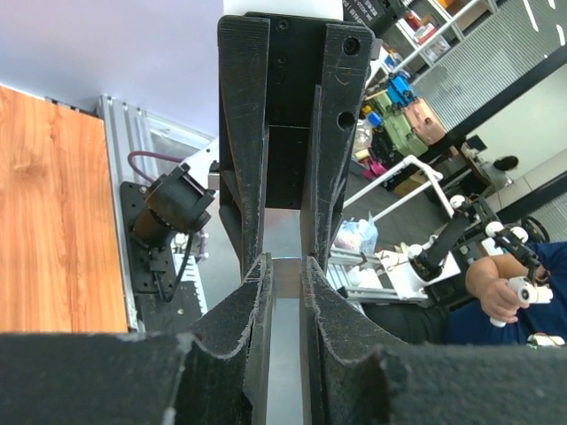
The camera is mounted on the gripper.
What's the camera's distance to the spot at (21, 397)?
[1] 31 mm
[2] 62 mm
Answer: 1
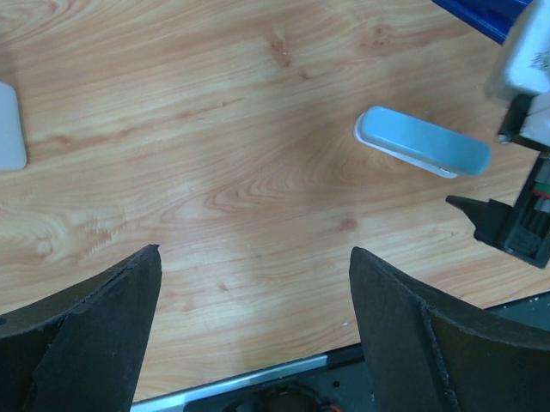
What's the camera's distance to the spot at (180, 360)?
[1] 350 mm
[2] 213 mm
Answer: 1
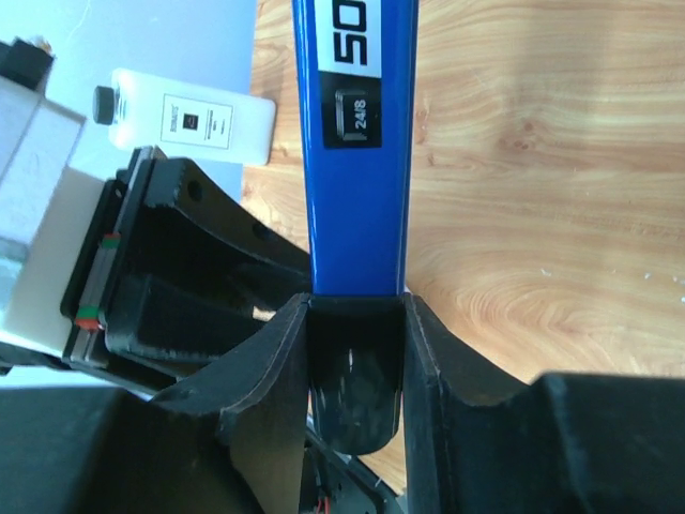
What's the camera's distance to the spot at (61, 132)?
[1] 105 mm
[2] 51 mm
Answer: 1
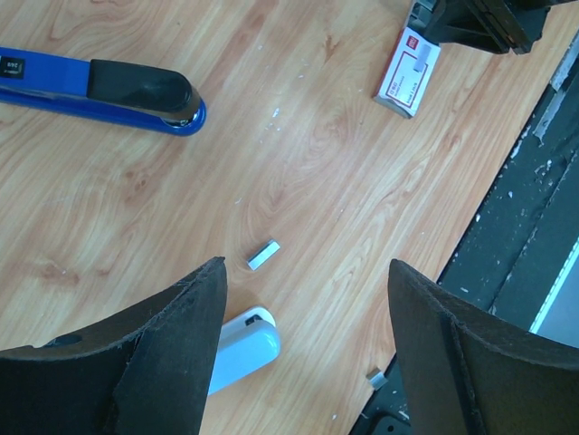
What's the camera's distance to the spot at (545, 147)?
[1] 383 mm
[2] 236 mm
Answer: 1
